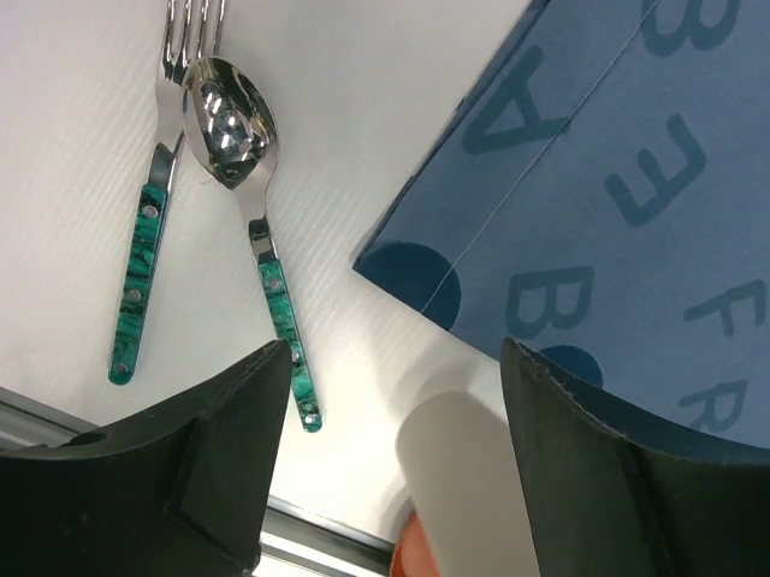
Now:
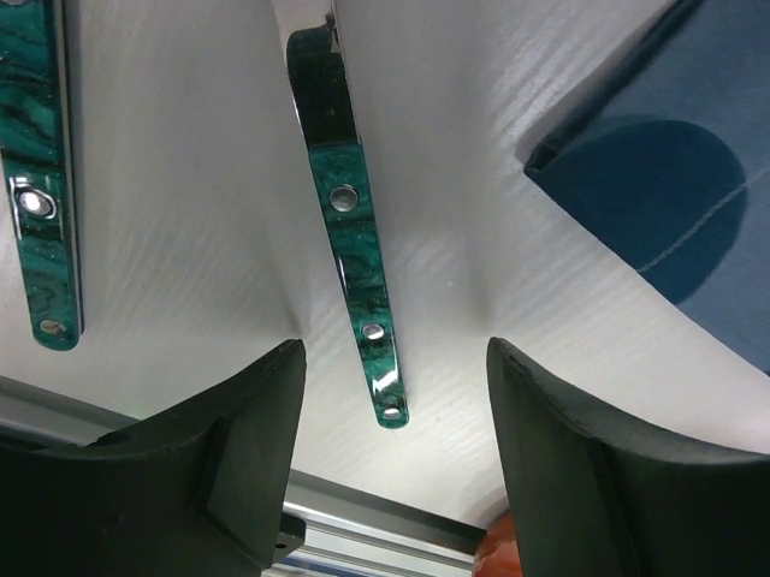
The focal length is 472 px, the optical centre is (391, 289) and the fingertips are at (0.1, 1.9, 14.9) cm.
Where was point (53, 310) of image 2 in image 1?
[124, 357]
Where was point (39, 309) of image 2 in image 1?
[117, 356]
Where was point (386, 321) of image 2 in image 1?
[299, 349]
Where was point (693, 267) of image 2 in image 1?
[446, 308]
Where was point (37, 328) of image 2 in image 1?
[112, 370]
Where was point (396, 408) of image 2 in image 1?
[313, 414]
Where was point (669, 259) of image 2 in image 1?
[432, 304]
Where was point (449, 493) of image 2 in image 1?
[363, 499]
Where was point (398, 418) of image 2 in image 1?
[315, 423]
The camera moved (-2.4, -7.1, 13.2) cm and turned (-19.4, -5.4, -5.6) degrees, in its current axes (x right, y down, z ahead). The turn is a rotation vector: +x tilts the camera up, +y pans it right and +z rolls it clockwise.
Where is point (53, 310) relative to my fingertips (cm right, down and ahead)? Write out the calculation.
Match in image 1: (124, 357)
Lens distortion: small
Corrected for the turn = (124, 357) rotated by (19.4, 5.4, 5.6) degrees = (179, 172)
Disparity in y = 172 - 310 = -138 px
Pixels from centre = 172 - 289 = -117 px
Depth = (focal length * move down - pixels from centre * move ahead) / disparity = (472 * (-7.1) - (-117) * 13.2) / (-138) = (-3351.2 - (-1544.4)) / (-138) = -1806.8 / (-138) = 13.1 cm
Right of the camera = (x - centre x) * depth / focal length = (53 - 391) * 13.1 / 472 = -9.4 cm
Down from the camera = (y - centre y) * depth / focal length = (310 - 289) * 13.1 / 472 = 0.6 cm
From the fingertips = (right, down, depth) - fingertips = (-9.4, 0.6, 13.1) - (0.1, 1.9, 14.9) = (-9.5, -1.3, -1.8) cm
Between the fingers? no
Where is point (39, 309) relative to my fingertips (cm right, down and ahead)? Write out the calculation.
Match in image 1: (117, 356)
Lens distortion: small
Corrected for the turn = (117, 356) rotated by (19.4, 5.4, 5.6) degrees = (172, 171)
Disparity in y = 171 - 309 = -138 px
Pixels from centre = 171 - 289 = -118 px
Depth = (focal length * move down - pixels from centre * move ahead) / disparity = (472 * (-7.1) - (-118) * 13.2) / (-138) = (-3351.2 - (-1557.6)) / (-138) = -1793.6 / (-138) = 13.0 cm
Right of the camera ~ -9.9 cm
Down from the camera ~ 0.6 cm
From the fingertips = (right, down, depth) - fingertips = (-9.9, 0.6, 13.0) - (0.1, 1.9, 14.9) = (-10.0, -1.3, -1.9) cm
Between the fingers? no
